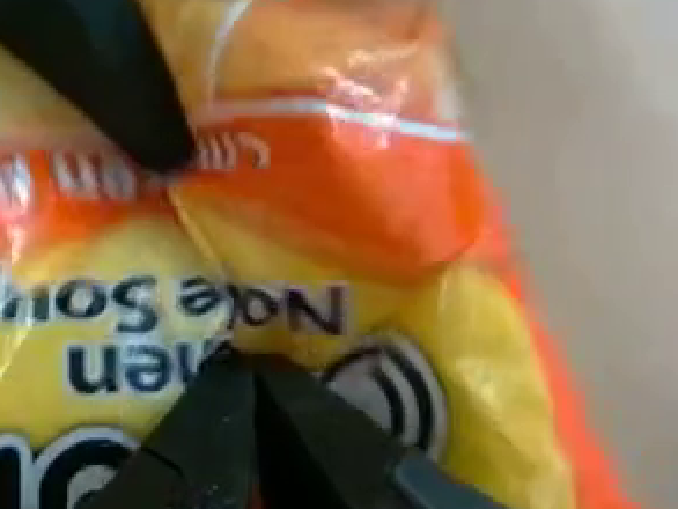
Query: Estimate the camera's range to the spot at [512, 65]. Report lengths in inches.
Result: 5.8 inches
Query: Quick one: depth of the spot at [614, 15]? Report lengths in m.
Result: 0.151 metres
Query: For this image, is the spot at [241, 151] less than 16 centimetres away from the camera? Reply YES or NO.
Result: YES
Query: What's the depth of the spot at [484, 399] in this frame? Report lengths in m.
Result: 0.085 metres
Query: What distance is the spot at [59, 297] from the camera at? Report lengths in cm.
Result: 8.5 centimetres
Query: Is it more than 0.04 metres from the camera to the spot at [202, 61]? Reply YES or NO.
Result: YES
